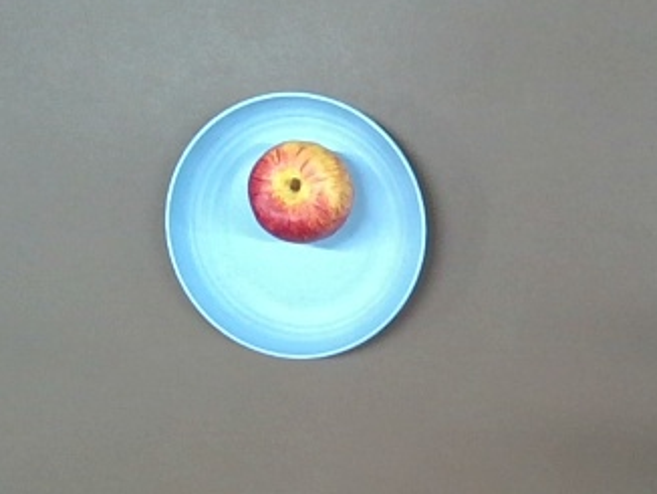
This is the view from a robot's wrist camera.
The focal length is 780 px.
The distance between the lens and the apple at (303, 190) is 0.557 m.
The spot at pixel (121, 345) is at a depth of 0.662 m.
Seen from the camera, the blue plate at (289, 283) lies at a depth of 0.620 m.
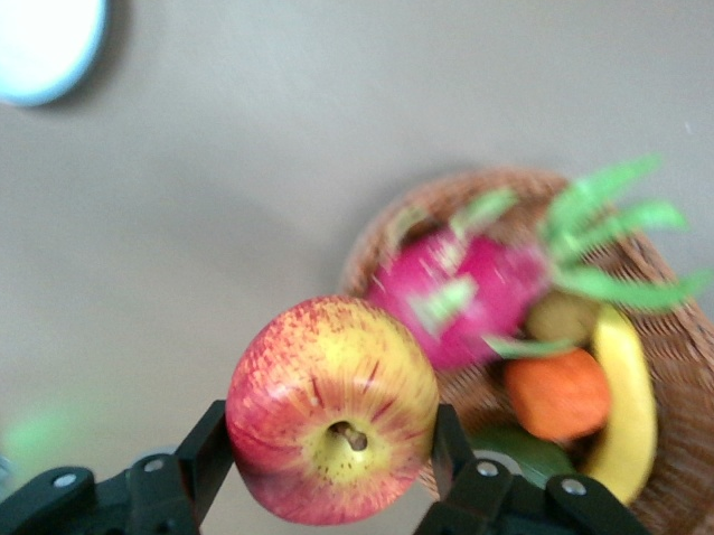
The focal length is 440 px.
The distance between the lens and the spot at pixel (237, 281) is 0.422 m.
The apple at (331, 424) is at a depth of 0.130 m.
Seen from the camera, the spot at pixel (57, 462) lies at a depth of 0.497 m.
